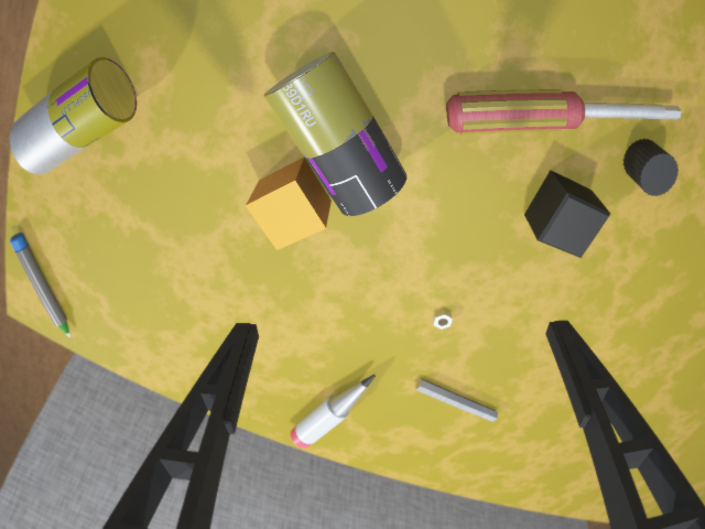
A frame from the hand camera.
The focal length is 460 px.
- Estimate the distance between the fingertips and the battery near (74, 116). No need to be exact.
- About 160 mm.
- You're trying to reach the spot at pixel (651, 311). Move left or right?
- Right.
- What's the spacing between the jaw tips and the nut? No need to be exact.
- About 123 mm.
- Side offset from my fingertips to the cap? No need to be exact.
- 118 mm to the right.
